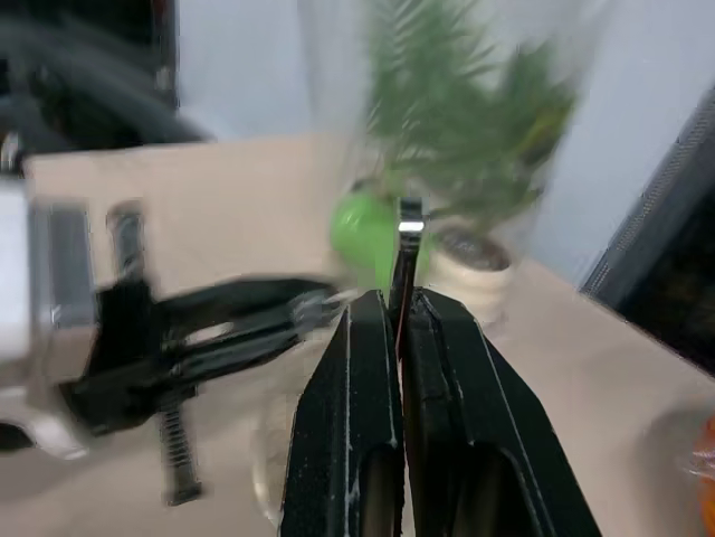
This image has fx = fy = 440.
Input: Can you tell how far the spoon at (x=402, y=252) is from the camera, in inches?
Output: I'd estimate 2.9in.
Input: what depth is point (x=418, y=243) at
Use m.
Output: 0.074m from the camera.
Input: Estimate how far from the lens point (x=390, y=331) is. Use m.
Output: Somewhere near 0.073m.
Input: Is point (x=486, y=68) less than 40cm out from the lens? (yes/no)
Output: yes
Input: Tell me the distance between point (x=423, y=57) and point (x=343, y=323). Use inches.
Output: Around 11.5in.
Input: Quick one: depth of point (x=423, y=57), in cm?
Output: 31.5cm from the camera.
